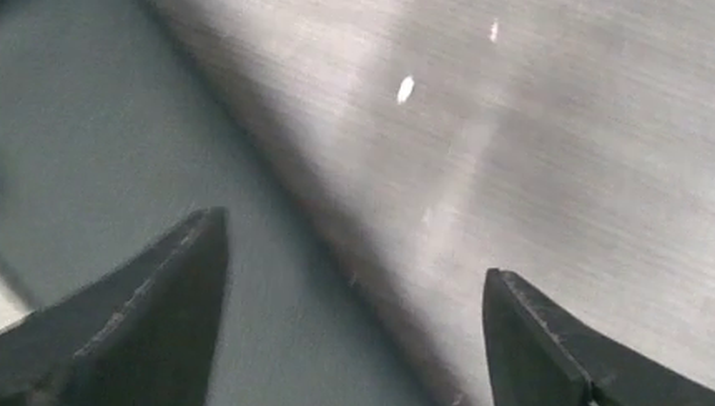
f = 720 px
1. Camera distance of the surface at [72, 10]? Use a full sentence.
The surface at [72, 10] has a depth from the camera of 0.203 m.
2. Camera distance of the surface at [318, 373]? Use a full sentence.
The surface at [318, 373] has a depth from the camera of 0.217 m.
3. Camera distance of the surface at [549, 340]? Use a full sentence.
The surface at [549, 340] has a depth from the camera of 0.100 m.
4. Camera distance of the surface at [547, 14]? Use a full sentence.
The surface at [547, 14] has a depth from the camera of 0.185 m.
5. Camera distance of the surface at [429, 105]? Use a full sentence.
The surface at [429, 105] has a depth from the camera of 0.202 m.
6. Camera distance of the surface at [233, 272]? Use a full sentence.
The surface at [233, 272] has a depth from the camera of 0.218 m.
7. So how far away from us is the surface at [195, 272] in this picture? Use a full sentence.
The depth at the surface at [195, 272] is 0.139 m.
